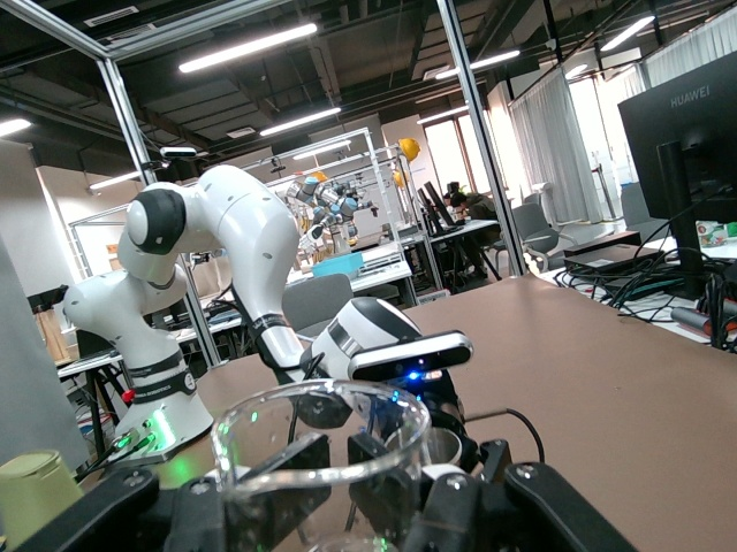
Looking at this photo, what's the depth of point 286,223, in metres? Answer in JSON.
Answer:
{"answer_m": 0.650}
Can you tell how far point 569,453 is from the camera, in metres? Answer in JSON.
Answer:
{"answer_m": 0.551}
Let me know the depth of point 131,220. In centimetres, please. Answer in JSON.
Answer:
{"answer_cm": 68.8}
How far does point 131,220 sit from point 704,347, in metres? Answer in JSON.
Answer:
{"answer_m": 0.921}
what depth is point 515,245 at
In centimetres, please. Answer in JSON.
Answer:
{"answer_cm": 155.6}
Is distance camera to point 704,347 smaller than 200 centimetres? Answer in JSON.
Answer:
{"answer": true}
